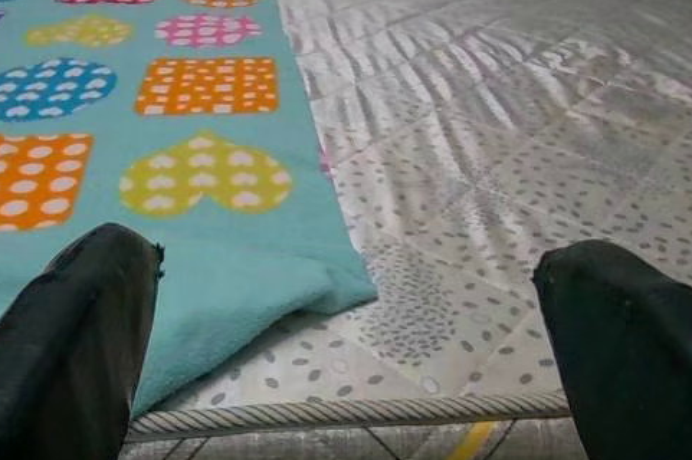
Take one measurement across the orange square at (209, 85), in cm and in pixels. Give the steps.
True size ≈ 13.9 cm
Edge pixels: (139, 87), (276, 84)
Apparent size = √((276 - 139)² + (87 - 84)²) = 137 px
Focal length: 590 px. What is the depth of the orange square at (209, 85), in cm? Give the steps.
Depth = focal length × true size / apparent size = 590 × 13.9 / 137 = 59.9 cm
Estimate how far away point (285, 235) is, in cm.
40.4
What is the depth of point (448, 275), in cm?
38.6
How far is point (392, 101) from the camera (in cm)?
60.1
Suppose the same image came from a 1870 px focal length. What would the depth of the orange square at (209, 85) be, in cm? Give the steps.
Depth = focal length × true size / apparent size = 1870 × 13.9 / 137 = 189.7 cm
